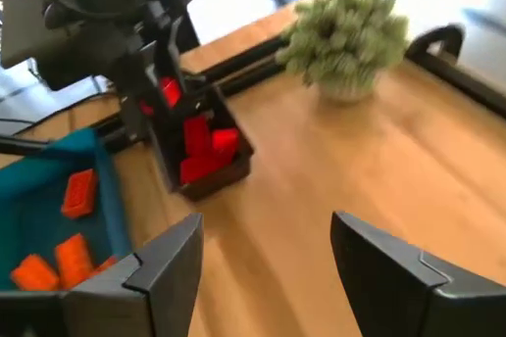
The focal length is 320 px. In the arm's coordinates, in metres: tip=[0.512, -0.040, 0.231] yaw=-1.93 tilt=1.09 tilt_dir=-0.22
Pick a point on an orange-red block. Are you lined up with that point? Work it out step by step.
Orange-red block: pixel (76, 208)
Spot straight below the gripper: below the picture
Error right in the picture ≈ -0.291 m
Error up in the picture ≈ 0.178 m
Picture right, in the arm's axes = (cos(yaw), sin(yaw)) = (cos(-1.93), sin(-1.93)) = (-0.352, -0.936)
Picture up, in the arm's axes = (-sin(yaw), cos(yaw)) = (0.936, -0.352)
Move = error right × picture right + error up × picture up = -0.291 × (-0.352, -0.936) + 0.178 × (0.936, -0.352) = (0.269, 0.210) m
Goal = tip + move = (0.512, -0.040) + (0.269, 0.210) = (0.781, 0.170) m
Distance to move = √(0.269² + 0.210²) = 0.341 m
Lined up (within 0.02 m)? 0.341 ≥ 0.02, so no
